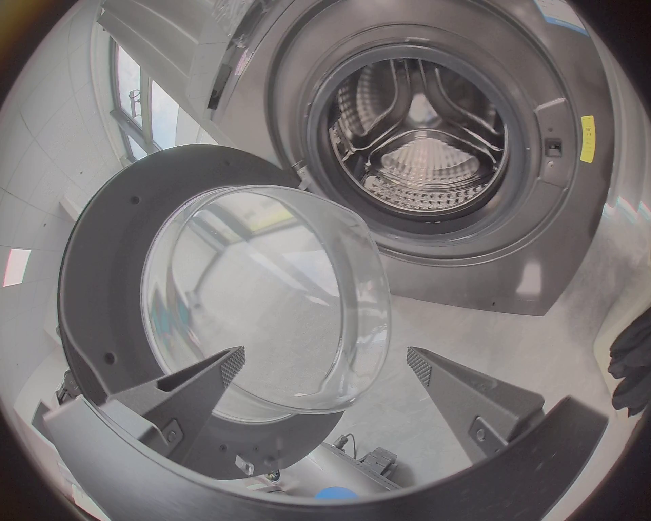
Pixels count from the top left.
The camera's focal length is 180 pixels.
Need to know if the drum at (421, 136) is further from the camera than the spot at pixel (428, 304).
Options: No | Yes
No
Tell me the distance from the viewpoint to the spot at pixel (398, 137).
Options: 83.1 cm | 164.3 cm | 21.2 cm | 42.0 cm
42.0 cm
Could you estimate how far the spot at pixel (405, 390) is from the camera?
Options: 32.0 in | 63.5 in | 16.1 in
16.1 in
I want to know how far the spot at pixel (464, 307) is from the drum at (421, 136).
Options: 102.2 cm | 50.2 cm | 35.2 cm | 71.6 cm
50.2 cm
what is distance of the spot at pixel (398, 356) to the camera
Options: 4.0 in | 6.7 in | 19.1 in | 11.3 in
19.1 in
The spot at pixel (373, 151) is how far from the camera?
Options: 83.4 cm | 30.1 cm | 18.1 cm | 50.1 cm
50.1 cm
